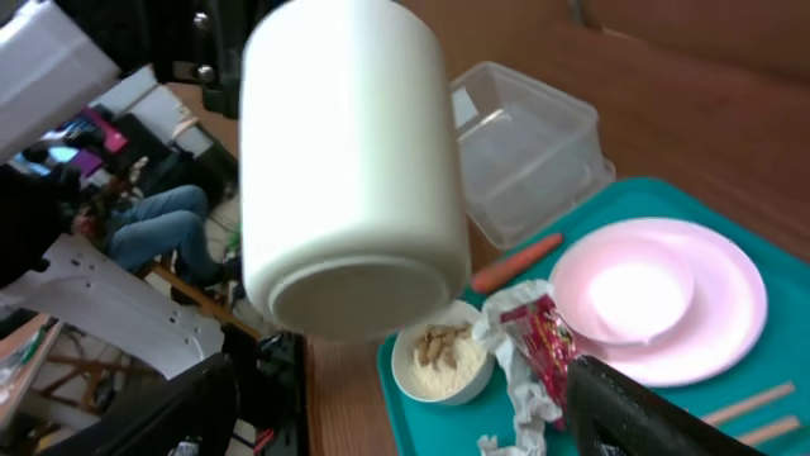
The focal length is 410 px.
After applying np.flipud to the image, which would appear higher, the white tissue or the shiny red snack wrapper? The white tissue.
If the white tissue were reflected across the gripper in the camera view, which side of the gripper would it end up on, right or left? Left.
